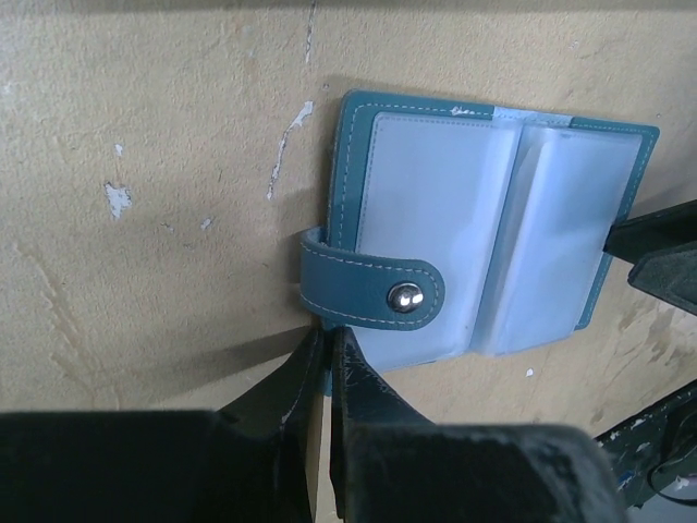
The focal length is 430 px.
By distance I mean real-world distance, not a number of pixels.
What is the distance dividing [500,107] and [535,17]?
3.0 cm

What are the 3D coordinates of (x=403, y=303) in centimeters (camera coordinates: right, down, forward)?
(1.4, 1.1, 11.7)

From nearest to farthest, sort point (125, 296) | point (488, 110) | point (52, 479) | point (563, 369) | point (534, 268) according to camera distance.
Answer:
point (52, 479) < point (125, 296) < point (488, 110) < point (534, 268) < point (563, 369)

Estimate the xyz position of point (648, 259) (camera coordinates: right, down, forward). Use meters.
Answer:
(0.105, -0.002, 0.149)

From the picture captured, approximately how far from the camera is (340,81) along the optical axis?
121 mm

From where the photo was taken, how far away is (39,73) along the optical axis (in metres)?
0.091

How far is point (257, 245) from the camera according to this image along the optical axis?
12.9 centimetres

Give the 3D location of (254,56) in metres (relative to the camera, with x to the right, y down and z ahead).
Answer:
(-0.026, -0.054, 0.108)

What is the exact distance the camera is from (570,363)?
0.245 meters

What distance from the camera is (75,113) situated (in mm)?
96

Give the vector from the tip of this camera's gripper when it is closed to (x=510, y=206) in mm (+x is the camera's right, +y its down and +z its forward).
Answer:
(67, -47, 10)

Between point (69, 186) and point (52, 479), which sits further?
point (69, 186)

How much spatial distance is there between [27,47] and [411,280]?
0.102 meters

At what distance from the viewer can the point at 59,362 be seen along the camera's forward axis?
116mm

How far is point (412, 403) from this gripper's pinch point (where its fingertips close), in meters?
0.069

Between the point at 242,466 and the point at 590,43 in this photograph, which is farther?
the point at 590,43

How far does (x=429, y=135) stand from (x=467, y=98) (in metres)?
0.026

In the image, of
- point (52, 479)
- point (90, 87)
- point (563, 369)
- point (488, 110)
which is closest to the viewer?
point (52, 479)

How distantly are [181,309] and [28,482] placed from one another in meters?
0.101

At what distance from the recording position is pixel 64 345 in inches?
4.53

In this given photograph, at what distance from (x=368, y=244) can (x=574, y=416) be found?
226 millimetres

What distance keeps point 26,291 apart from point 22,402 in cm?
3.4

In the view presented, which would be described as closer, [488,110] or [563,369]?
[488,110]

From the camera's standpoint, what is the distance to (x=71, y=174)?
0.330 feet

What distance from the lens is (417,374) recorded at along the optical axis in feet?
0.612

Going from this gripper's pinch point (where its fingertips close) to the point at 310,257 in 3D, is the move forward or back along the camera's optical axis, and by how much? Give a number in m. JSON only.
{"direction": "back", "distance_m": 0.026}

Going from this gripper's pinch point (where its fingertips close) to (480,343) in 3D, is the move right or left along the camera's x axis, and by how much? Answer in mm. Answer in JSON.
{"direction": "right", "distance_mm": 63}
